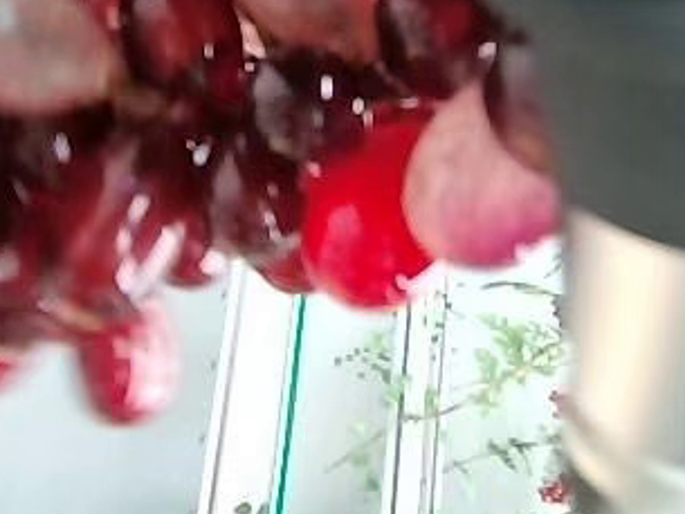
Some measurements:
From the viewpoint of this photo, point (7, 328) is 128 millimeters away.
Seen from the camera, point (488, 191) lies at a depth of 115 millimeters.
From where the picture was taken, point (650, 402) is about 69 millimeters away.
From the viewpoint of this photo, point (562, 241) is 68 millimeters away.
